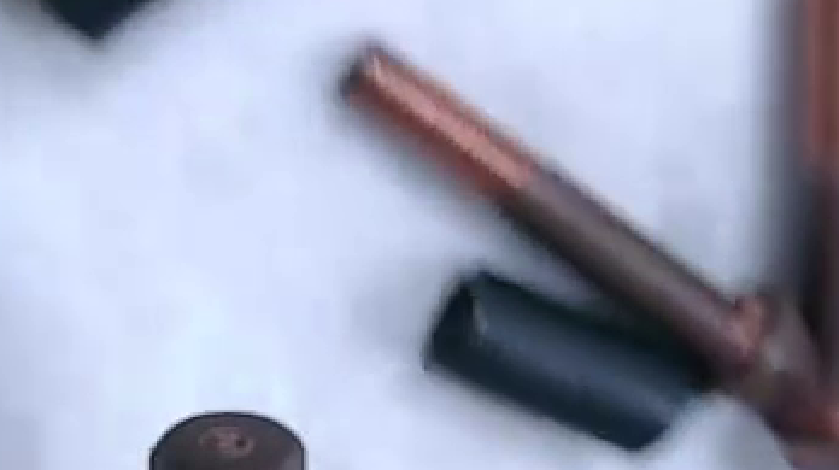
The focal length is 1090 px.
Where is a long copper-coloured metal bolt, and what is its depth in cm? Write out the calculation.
Position in the image: (751, 338)
Opposite edges: (369, 46), (810, 386)
Span in the image = sqrt((810 - 369)^2 + (386 - 46)^2) = 557 px
True span: about 8.2 cm
Depth = focal length * true span / span in the image = 1090 * 8.2 / 557 = 16.0 cm
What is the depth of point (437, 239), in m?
0.17
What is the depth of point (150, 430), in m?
0.18
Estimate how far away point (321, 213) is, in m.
0.16
